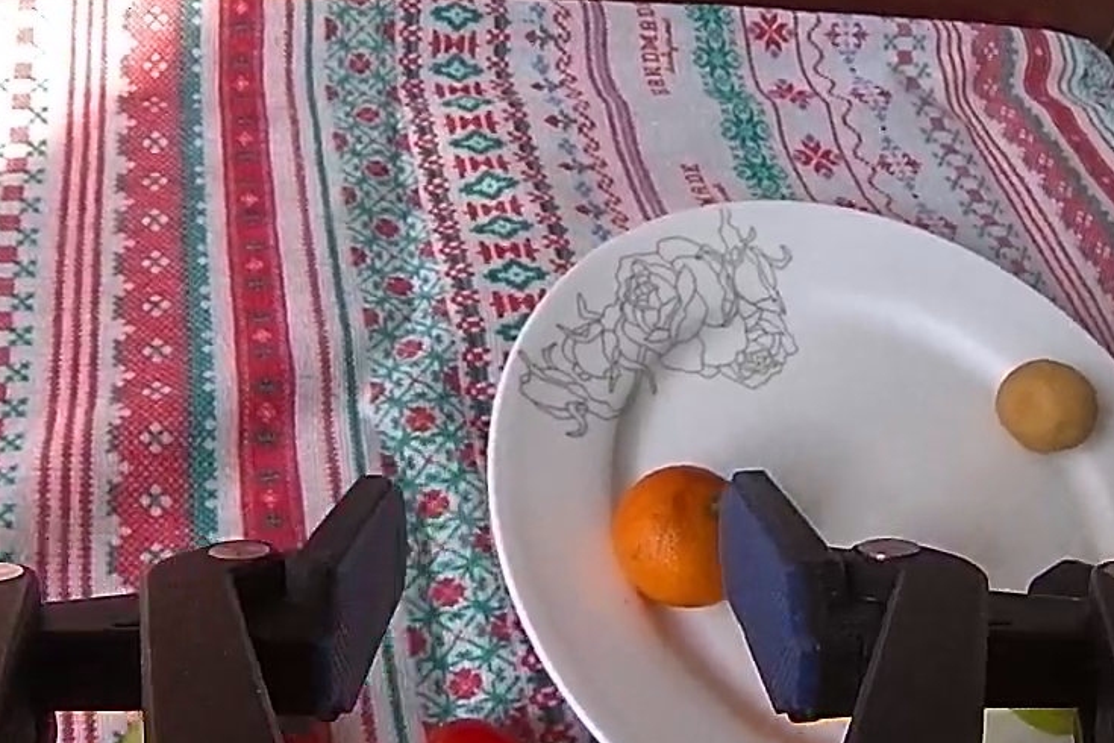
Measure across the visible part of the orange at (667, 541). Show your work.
Actual span ≈ 3.0 cm
Edges: (667, 603), (668, 467)
Span in the image = sqrt((668 - 667)^2 + (603 - 467)^2) = 136 px
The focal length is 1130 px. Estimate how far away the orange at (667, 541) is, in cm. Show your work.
Depth = focal length * actual span / span in the image = 1130 * 3.0 / 136 = 24.9 cm
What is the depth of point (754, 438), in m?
0.284
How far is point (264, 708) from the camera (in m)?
0.074
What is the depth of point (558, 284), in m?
0.292
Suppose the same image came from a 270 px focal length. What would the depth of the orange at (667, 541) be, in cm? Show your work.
Depth = focal length * actual span / span in the image = 270 * 3.0 / 136 = 6.0 cm
